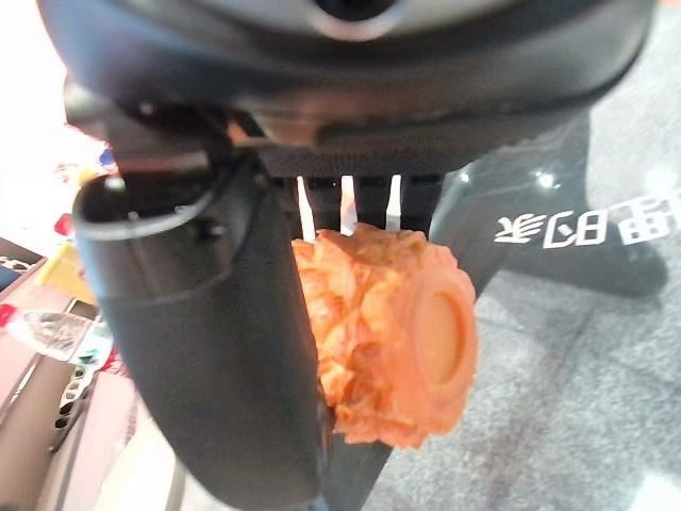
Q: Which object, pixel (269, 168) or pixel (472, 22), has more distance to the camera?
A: pixel (269, 168)
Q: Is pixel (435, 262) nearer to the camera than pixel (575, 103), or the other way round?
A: pixel (575, 103)
